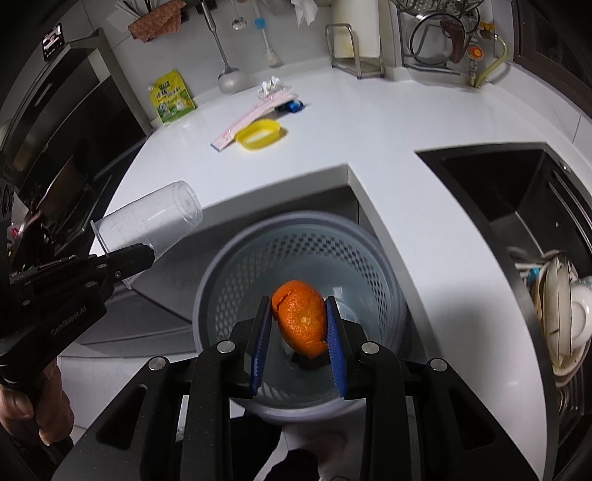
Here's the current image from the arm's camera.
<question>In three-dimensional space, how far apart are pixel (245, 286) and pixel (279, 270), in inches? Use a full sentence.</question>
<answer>The distance from pixel (245, 286) to pixel (279, 270) is 2.7 inches.</answer>
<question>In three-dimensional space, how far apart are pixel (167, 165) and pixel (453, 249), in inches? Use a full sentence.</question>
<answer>The distance from pixel (167, 165) to pixel (453, 249) is 19.3 inches.</answer>
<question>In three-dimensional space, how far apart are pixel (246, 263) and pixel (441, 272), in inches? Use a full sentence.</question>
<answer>The distance from pixel (246, 263) to pixel (441, 272) is 10.7 inches.</answer>
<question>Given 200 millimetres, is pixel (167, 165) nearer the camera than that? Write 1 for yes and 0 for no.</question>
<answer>0</answer>
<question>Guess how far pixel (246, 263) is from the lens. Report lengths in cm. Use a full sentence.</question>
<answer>The distance between the lens and pixel (246, 263) is 34.7 centimetres.</answer>
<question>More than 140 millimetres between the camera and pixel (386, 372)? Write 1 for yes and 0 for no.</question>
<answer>0</answer>
